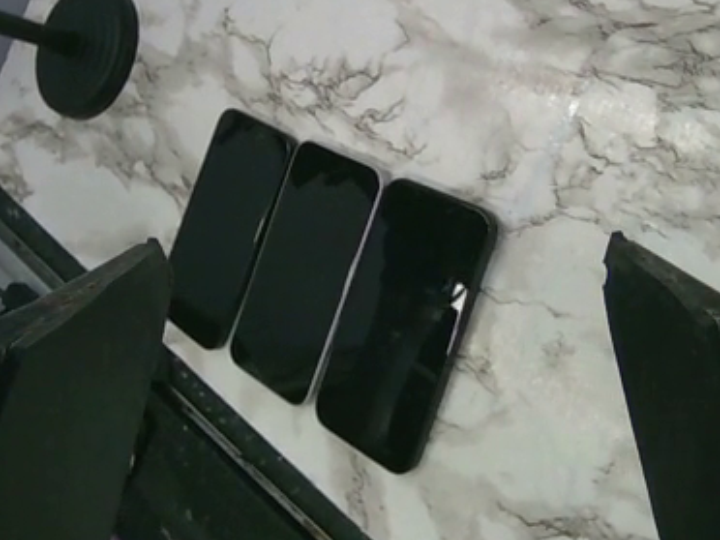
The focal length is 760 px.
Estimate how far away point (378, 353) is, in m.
0.409
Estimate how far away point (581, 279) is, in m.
0.365
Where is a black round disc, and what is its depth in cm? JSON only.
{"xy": [82, 78], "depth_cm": 58.1}
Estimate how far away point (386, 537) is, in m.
0.398
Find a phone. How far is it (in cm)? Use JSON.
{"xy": [330, 192], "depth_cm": 44.2}
